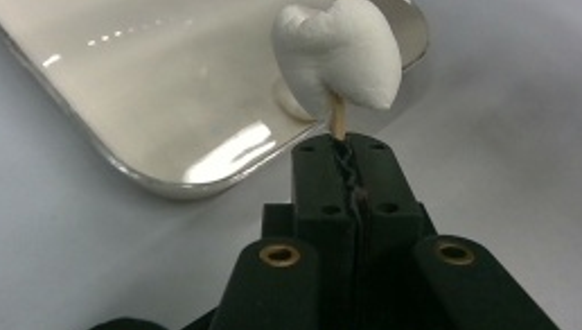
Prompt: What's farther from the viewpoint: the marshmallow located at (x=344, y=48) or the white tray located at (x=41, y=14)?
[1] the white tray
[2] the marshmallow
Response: 1

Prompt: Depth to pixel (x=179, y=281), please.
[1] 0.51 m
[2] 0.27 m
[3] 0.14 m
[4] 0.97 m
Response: 3

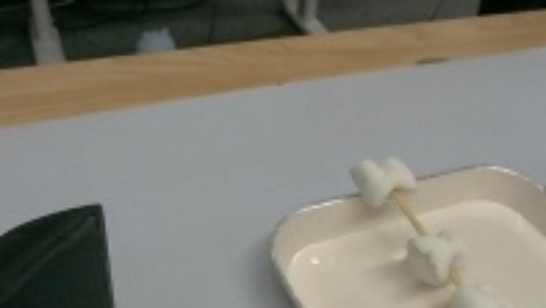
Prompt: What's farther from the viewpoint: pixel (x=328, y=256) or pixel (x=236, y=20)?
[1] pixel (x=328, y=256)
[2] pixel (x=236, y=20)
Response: 2

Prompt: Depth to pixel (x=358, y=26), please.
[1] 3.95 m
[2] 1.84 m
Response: 2

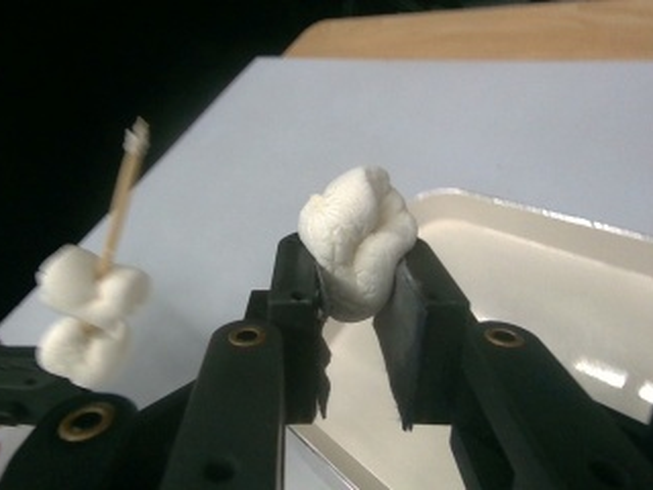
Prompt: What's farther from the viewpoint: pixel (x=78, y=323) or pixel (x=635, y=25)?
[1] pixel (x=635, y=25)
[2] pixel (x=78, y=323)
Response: 1

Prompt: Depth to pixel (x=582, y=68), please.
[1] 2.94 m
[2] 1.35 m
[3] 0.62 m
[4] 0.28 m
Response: 4

